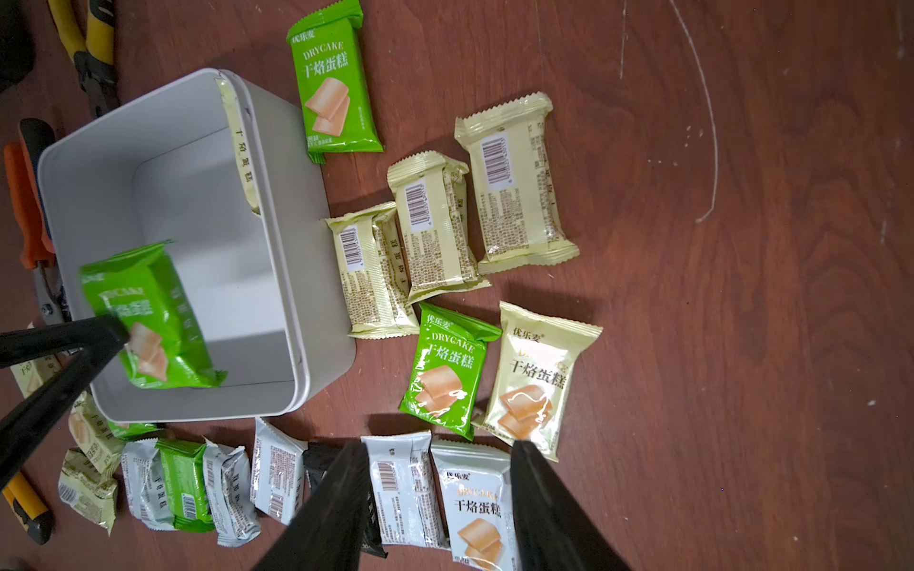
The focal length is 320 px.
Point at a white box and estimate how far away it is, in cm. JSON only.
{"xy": [138, 181], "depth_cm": 26.7}
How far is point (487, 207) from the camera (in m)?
0.177
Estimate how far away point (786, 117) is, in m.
0.152
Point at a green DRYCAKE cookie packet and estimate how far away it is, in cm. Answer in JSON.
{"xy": [131, 284], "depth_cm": 16.8}
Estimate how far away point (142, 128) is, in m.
0.214
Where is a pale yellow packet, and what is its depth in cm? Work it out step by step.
Pixel: (502, 135)
Edge pixels: (500, 105), (529, 264)
Size in pixels = √((529 - 500)² + (264 - 105)²) = 162 px
Real size ≈ 8.3 cm
Depth = focal length · real size / size in pixels = 320 · 8.3 / 162 = 16.4 cm
